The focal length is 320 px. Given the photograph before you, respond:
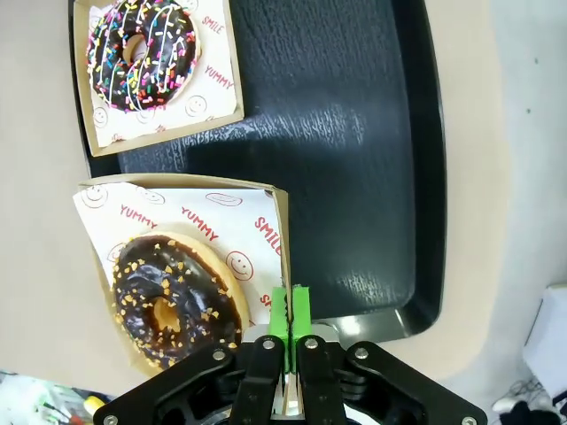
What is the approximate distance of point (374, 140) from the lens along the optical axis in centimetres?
24.1

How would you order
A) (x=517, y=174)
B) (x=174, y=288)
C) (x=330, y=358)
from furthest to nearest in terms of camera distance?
(x=517, y=174), (x=174, y=288), (x=330, y=358)

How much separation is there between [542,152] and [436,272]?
4.227 ft

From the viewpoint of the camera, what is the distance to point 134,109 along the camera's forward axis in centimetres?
20.7

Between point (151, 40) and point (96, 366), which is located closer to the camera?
point (151, 40)

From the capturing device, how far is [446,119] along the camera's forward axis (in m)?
0.237

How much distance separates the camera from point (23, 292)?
31.3cm

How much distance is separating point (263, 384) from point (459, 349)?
32.3 centimetres

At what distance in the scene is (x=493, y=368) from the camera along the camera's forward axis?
1442mm

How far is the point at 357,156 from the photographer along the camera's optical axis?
24.5 cm

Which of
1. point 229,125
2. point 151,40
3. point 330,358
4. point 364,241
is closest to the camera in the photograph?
point 330,358

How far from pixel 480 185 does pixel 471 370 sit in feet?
5.569

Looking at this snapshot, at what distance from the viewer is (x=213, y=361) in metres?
0.094

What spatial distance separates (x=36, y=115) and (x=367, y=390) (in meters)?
0.353

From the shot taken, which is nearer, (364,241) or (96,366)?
(364,241)

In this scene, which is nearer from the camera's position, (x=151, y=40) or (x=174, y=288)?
(x=174, y=288)

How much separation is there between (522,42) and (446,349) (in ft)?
4.263

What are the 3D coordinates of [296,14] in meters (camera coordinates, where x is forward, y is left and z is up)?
(0.211, -0.006, 0.157)

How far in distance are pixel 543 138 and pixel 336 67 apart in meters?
1.344

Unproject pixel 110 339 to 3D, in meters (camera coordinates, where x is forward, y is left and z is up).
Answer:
(0.323, 0.210, -0.142)

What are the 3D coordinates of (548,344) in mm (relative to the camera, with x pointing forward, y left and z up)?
(1185, -1361, -653)

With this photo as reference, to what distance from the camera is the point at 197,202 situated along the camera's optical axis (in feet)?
0.473

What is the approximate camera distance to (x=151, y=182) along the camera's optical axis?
0.485ft
